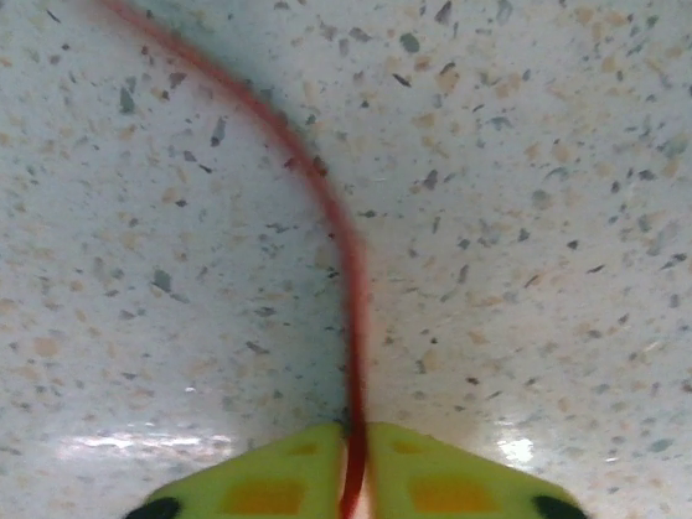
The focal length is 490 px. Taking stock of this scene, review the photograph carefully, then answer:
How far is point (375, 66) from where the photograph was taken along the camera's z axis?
0.08 m

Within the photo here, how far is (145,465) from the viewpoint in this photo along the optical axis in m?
0.10

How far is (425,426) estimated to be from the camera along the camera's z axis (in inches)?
3.60

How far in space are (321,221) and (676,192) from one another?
0.06m

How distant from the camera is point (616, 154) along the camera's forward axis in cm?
8.1

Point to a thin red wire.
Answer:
(320, 201)

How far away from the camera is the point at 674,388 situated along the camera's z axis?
3.48 inches

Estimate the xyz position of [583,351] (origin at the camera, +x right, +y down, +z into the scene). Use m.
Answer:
(0.043, 0.017, 0.088)

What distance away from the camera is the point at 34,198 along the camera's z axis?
0.278 feet

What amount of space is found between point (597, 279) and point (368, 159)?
45 millimetres

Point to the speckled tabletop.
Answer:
[568,151]

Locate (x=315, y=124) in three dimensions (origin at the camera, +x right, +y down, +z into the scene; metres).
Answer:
(-0.005, -0.022, 0.081)

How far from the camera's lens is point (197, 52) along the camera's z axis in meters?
0.08

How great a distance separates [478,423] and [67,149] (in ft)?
0.29

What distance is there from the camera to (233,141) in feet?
0.27

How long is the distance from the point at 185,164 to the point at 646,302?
0.08 meters
